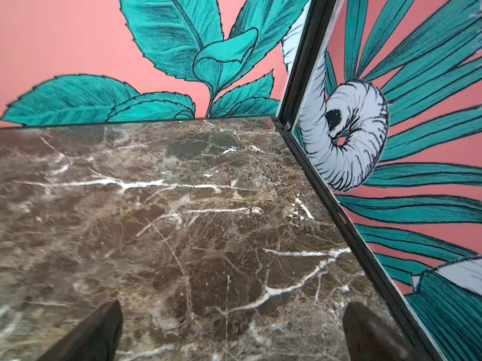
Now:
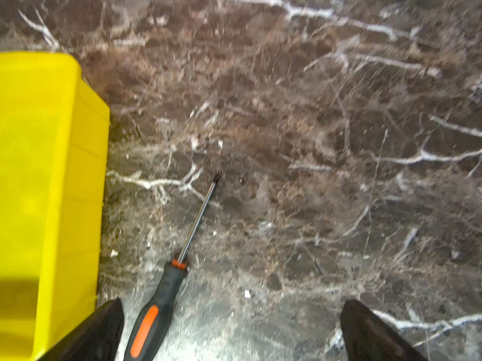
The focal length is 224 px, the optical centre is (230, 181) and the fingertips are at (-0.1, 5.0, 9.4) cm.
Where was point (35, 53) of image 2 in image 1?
out of view
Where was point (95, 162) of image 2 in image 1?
out of view
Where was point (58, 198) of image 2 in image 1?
out of view
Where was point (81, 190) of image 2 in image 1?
out of view
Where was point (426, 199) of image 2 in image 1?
[287, 345]
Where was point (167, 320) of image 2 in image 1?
out of view
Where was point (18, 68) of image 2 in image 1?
out of view
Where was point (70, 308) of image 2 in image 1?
out of view
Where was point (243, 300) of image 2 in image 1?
out of view
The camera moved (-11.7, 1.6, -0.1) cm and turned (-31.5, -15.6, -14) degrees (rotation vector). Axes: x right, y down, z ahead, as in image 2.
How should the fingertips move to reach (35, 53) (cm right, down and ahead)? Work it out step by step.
Match in image 1: out of view, so can't triangulate
Depth ≈ 19.3 cm
Right of the camera ≈ -16.9 cm
Down from the camera ≈ -10.3 cm
Offset = (right, down, depth) − fingertips = (-16.9, -10.3, 19.3) − (-0.1, 5.0, 9.4) = (-16.8, -15.3, 9.9) cm
Between the fingers? no
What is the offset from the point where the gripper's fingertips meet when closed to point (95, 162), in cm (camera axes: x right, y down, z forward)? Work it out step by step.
Match in image 1: out of view, so can't triangulate
Depth ≈ 22.9 cm
Right of the camera ≈ -13.9 cm
Down from the camera ≈ -1.8 cm
Offset = (right, down, depth) − fingertips = (-13.9, -1.8, 22.9) − (-0.1, 5.0, 9.4) = (-13.8, -6.8, 13.5) cm
Between the fingers? no
